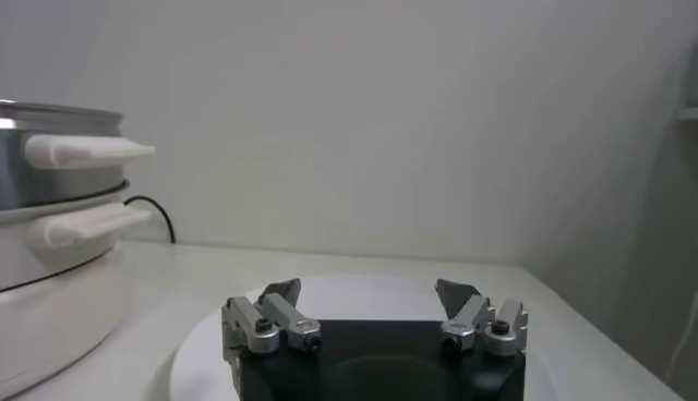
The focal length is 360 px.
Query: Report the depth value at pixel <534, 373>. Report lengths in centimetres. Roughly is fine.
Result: roughly 29 cm
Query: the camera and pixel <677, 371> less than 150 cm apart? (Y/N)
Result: Y
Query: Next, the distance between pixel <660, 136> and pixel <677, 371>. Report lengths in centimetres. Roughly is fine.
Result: roughly 40 cm
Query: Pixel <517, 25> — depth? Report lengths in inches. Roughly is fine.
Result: roughly 22 in
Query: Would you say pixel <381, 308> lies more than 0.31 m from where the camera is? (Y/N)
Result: Y
